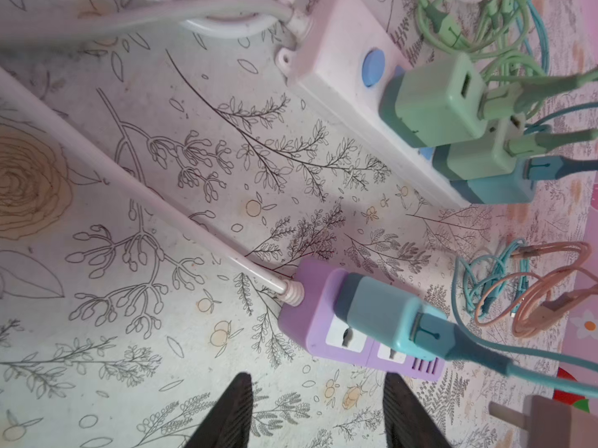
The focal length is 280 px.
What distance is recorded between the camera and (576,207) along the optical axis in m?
0.500

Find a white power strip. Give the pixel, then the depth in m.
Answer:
(329, 40), 0.140 m

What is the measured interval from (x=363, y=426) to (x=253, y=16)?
0.277m

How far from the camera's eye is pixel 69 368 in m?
0.123

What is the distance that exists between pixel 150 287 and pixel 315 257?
91 mm

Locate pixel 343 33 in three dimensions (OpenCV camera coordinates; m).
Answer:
(0.024, -0.092, 0.143)

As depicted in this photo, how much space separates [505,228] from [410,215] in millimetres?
200

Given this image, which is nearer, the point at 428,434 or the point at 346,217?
the point at 428,434

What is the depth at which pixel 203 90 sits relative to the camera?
138 mm

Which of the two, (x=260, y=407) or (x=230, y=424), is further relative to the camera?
(x=260, y=407)

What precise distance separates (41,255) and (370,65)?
16.9 cm

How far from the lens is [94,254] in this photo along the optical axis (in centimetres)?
12.4

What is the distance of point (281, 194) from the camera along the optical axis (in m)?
0.165

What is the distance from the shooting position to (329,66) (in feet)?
0.465

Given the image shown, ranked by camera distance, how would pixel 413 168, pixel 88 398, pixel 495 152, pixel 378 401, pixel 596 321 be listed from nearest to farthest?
pixel 88 398 → pixel 495 152 → pixel 413 168 → pixel 378 401 → pixel 596 321

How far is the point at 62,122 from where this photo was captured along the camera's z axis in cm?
11.1

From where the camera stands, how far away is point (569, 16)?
0.383 meters

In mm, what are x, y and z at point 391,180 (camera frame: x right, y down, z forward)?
(73, -32, 213)
